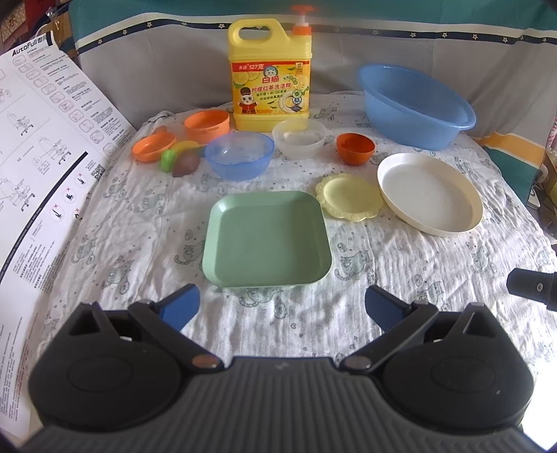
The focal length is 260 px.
With a single light equally far from each, which of the orange cup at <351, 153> or the green square plate at <264, 238> would shade a bigger patch of the surface behind it?
A) the orange cup B) the green square plate
B) the green square plate

Would a sleeve tailored to the green square plate at <264, 238> be too loose on the orange cup?
A) yes B) no
A) yes

Suppose two copies of the white round plate at <422, 189> slid sideways at the same speed in opposite directions. Which way, right or left, is the one that exits the photo last going?
A) right B) left
B) left

